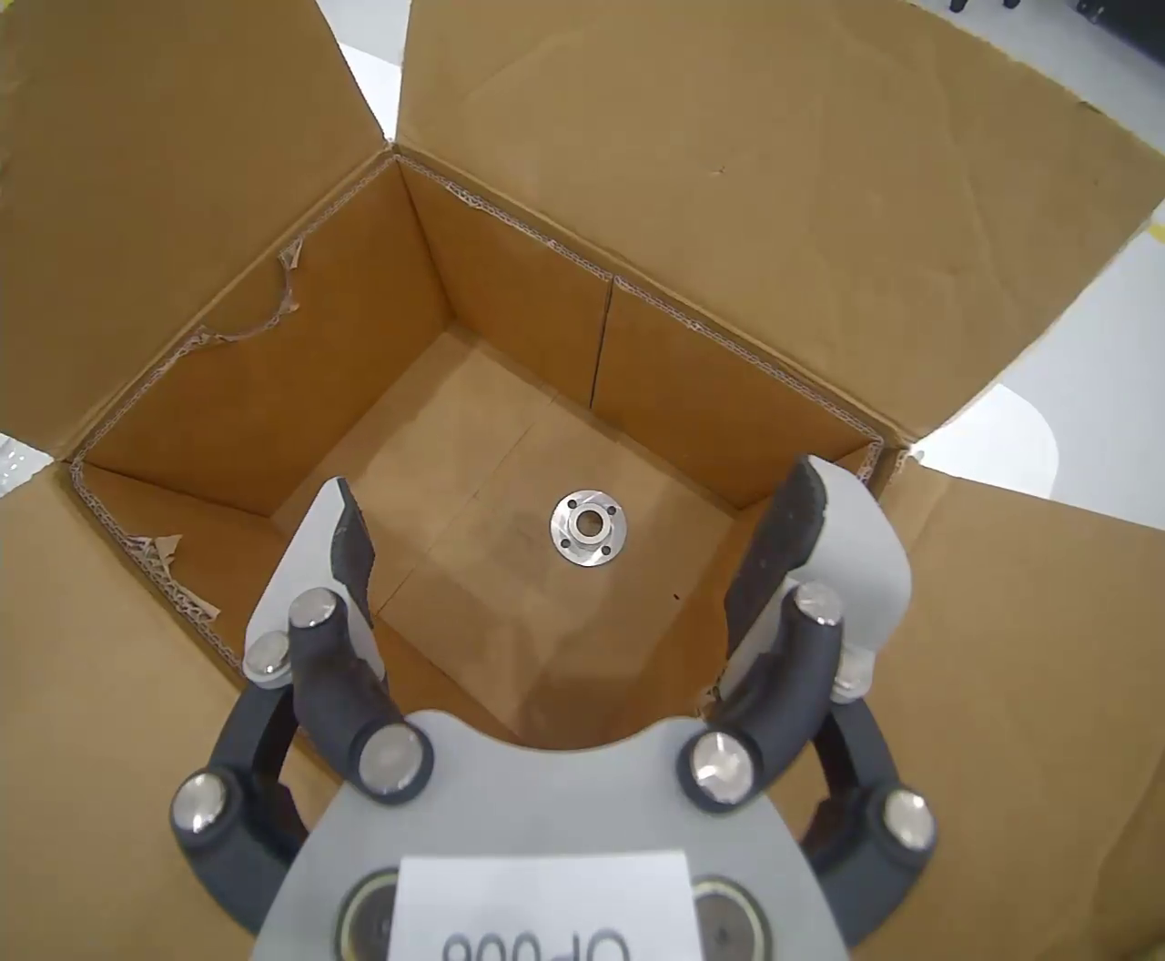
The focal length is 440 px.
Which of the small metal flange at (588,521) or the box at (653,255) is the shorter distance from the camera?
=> I'd say the box.
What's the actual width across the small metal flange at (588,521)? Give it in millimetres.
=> Somewhere near 58 millimetres.
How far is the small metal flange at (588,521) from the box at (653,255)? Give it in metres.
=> Just about 0.196 metres.
